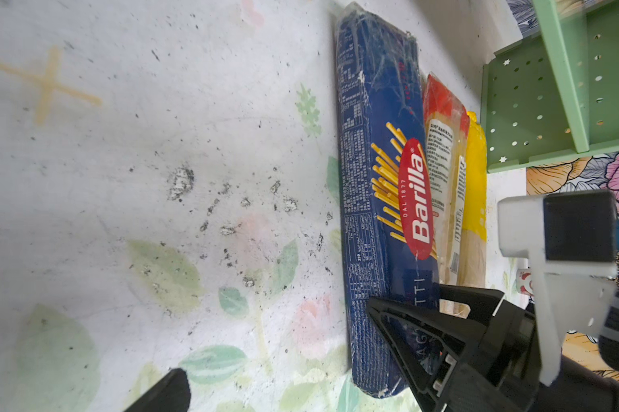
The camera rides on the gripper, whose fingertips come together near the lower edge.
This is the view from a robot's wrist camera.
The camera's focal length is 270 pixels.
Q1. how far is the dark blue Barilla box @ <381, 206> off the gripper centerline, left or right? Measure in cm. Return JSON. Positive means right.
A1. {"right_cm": 4.6}

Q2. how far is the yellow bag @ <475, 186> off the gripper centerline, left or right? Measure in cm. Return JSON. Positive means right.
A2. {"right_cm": 19.7}

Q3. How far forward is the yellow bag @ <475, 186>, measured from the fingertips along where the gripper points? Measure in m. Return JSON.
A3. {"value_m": 0.264}

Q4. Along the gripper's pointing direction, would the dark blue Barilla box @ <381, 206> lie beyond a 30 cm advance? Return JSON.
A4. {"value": false}

